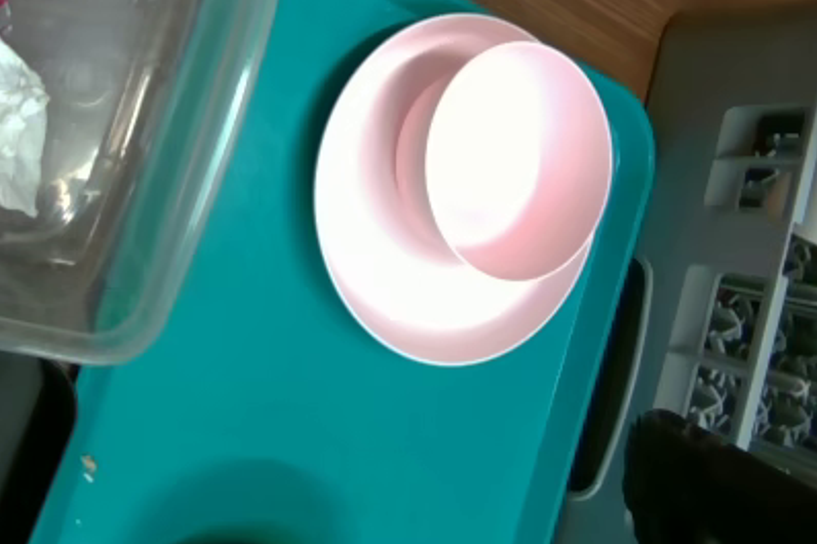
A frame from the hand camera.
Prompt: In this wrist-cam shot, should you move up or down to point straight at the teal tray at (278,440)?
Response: Down.

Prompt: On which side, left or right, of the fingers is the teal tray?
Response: Left.

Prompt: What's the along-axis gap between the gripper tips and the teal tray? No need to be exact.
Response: Approx. 0.18 metres.

